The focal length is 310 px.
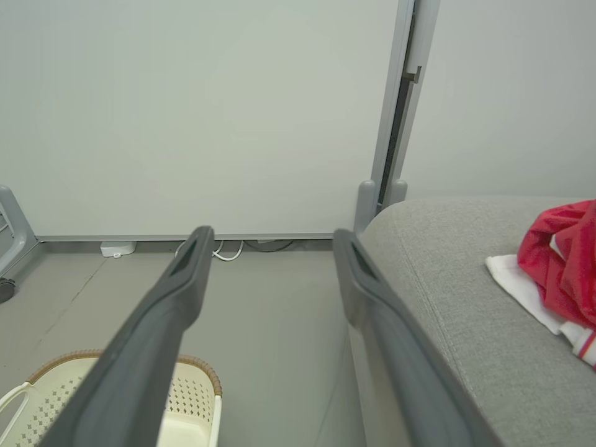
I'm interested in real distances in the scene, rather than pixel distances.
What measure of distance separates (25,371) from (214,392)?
0.475 m

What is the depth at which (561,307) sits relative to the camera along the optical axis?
0.851 ft

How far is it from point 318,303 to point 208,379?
370 mm

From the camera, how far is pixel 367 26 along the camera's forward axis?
1.921 ft

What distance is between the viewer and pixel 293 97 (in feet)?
2.129

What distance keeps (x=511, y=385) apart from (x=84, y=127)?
33.45 inches

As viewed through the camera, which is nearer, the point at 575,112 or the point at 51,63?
the point at 51,63

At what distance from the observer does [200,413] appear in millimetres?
485

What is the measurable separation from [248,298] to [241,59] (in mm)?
544

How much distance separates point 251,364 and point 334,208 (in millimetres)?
431

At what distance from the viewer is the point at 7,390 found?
526 millimetres

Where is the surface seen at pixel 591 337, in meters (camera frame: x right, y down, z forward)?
(0.225, 0.087, 0.236)

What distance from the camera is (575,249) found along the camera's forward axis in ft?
0.844

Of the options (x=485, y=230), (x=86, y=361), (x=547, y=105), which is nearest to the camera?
(x=485, y=230)

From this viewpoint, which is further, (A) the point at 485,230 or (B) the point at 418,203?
(B) the point at 418,203

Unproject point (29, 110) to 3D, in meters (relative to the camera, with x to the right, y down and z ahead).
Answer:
(-0.609, -0.258, 0.623)

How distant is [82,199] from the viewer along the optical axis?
755 millimetres

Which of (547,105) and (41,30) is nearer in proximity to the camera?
(41,30)

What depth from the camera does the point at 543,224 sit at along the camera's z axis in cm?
29.7

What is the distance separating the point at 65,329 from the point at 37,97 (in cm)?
53.1

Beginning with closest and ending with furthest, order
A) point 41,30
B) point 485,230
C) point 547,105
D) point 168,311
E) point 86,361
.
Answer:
point 168,311 < point 485,230 < point 86,361 < point 41,30 < point 547,105

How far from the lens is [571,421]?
205 mm

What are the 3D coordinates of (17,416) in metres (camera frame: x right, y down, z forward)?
(-0.388, 0.268, 0.372)
